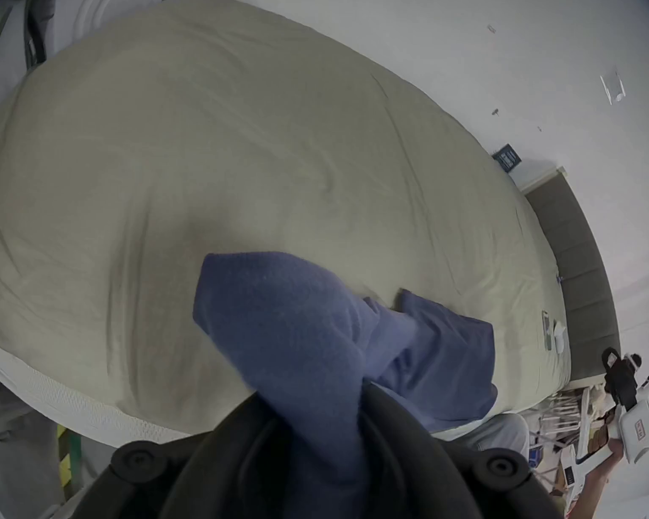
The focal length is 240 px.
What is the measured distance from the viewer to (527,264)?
0.62m

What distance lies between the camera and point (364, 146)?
0.37 metres

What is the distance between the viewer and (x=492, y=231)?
1.745 ft

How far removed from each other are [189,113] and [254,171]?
0.13 meters

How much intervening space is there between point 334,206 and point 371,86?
473mm

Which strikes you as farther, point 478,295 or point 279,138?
point 478,295

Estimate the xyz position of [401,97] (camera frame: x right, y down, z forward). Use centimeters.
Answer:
(23.0, -49.1, 59.7)

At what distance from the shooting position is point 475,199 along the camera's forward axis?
0.55m

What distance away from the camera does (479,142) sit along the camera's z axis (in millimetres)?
997

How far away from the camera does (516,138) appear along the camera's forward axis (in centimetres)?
90.8

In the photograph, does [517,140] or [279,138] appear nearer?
[279,138]

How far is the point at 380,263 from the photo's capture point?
291mm

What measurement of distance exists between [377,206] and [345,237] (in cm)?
8.4

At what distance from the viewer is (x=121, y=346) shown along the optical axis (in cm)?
13.4

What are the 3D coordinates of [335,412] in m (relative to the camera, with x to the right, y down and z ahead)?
(0.004, 0.055, 0.075)

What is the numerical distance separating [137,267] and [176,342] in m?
0.07

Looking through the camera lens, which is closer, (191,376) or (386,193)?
(191,376)

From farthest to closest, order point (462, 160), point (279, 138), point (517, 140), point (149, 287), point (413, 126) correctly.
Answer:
point (517, 140) → point (462, 160) → point (413, 126) → point (279, 138) → point (149, 287)

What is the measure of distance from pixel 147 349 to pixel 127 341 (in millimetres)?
19

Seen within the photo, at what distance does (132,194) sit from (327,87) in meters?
0.41

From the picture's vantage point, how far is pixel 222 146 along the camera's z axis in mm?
243

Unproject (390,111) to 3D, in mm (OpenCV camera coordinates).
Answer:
(157, -359, 496)

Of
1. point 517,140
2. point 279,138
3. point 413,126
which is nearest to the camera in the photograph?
point 279,138
